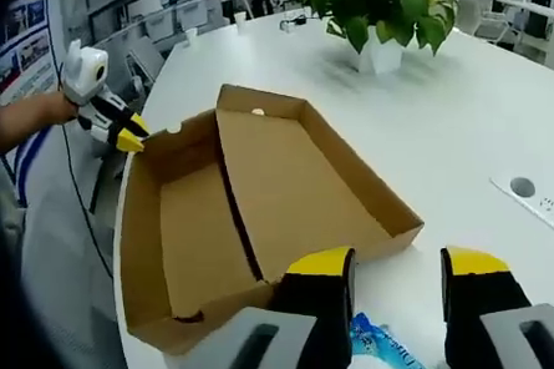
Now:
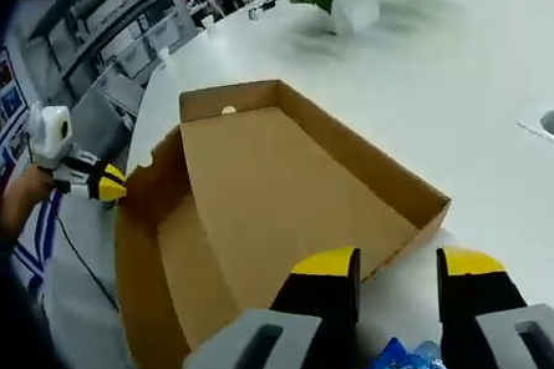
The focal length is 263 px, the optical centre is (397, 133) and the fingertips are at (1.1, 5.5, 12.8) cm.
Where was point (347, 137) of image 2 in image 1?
[354, 161]
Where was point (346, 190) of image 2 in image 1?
[344, 200]
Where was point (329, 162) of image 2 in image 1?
[334, 177]
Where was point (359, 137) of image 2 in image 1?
[363, 163]
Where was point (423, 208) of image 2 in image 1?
[401, 226]
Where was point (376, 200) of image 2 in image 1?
[365, 212]
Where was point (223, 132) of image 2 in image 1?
[253, 129]
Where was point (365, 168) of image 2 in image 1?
[362, 187]
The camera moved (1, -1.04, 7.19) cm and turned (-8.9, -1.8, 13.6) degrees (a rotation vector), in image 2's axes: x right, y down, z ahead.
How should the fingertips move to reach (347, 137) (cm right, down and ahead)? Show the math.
Match in image 1: (354, 161)
Lens distortion: small
With the camera's turn undone = (354, 161) rotated by (8.9, 1.8, -13.6) degrees = (366, 129)
Disparity in x = 366 - 347 = 19 px
Pixels from centre = 366 - 397 = -31 px
Depth = (focal length × move right - pixels from centre × move ahead) / disparity = (263 × 1 - (-31) × 7.19) / 19 = (263 - (-222.89)) / 19 = 485.89 / 19 = 25.6 cm
Right of the camera = (x - centre x) × depth / focal length = (347 - 397) × 25.6 / 263 = -4.9 cm
Down from the camera = (y - centre y) × depth / focal length = (137 - 133) × 25.6 / 263 = 0.4 cm
Offset = (right, down, depth) - fingertips = (-4.9, 0.4, 25.6) - (1.1, 5.5, 12.8) = (-6.0, -5.1, 12.8) cm
Between the fingers? no
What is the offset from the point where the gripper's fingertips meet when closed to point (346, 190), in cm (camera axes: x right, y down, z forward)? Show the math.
Match in image 1: (344, 200)
Lens distortion: too large to triangulate
Depth by eye ≈ 23.6 cm
Right of the camera ≈ -4.7 cm
Down from the camera ≈ 5.2 cm
Offset = (right, down, depth) - fingertips = (-4.7, 5.2, 23.6) - (1.1, 5.5, 12.8) = (-5.8, -0.3, 10.8) cm
Between the fingers? no
